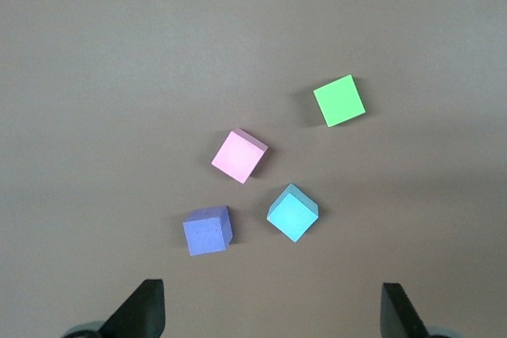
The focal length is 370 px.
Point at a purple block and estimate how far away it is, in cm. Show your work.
Position in the image: (208, 228)
Endpoints: (185, 234), (230, 226)
Size in the image = √((230 − 185)² + (234 − 226)²) = 46 px
Actual size ≈ 7.6 cm
Distance from the camera = focal length × actual size / size in the image = 370 × 7.6 / 46 = 61.1 cm
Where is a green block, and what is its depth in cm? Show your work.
Position in the image: (338, 99)
Endpoints: (320, 109), (358, 93)
Size in the image = √((358 − 320)² + (109 − 93)²) = 41 px
Actual size ≈ 6.1 cm
Distance from the camera = focal length × actual size / size in the image = 370 × 6.1 / 41 = 55.0 cm
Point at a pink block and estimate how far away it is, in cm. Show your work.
Position in the image: (241, 152)
Endpoints: (227, 174), (251, 136)
Size in the image = √((251 − 227)² + (174 − 136)²) = 45 px
Actual size ≈ 7.1 cm
Distance from the camera = focal length × actual size / size in the image = 370 × 7.1 / 45 = 58.4 cm
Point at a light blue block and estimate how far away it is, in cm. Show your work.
Position in the image: (294, 212)
Endpoints: (279, 230), (307, 197)
Size in the image = √((307 − 279)² + (230 − 197)²) = 43 px
Actual size ≈ 7.0 cm
Distance from the camera = focal length × actual size / size in the image = 370 × 7.0 / 43 = 60.2 cm
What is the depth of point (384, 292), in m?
0.145
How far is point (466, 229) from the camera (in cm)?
64.8
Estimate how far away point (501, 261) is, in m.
0.657
